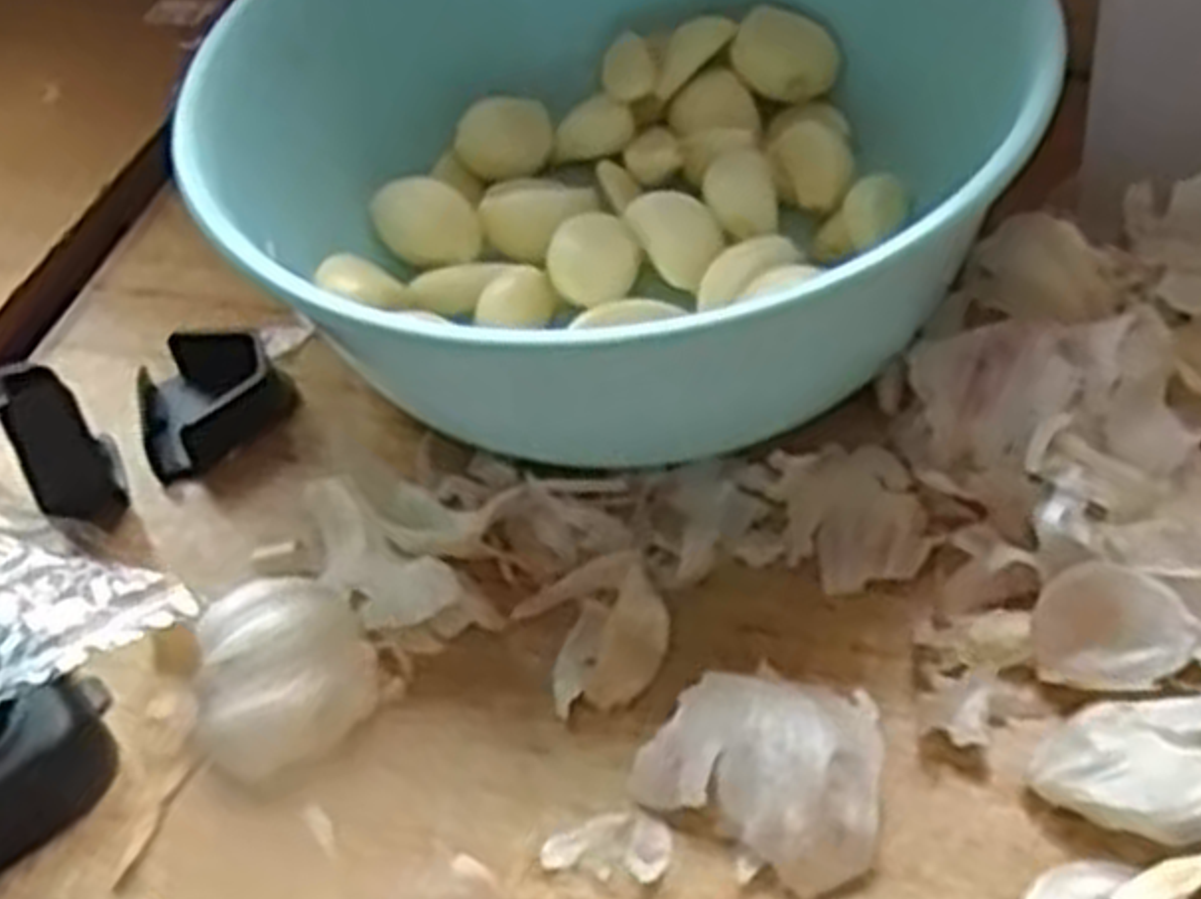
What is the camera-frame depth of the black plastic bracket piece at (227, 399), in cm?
37.8
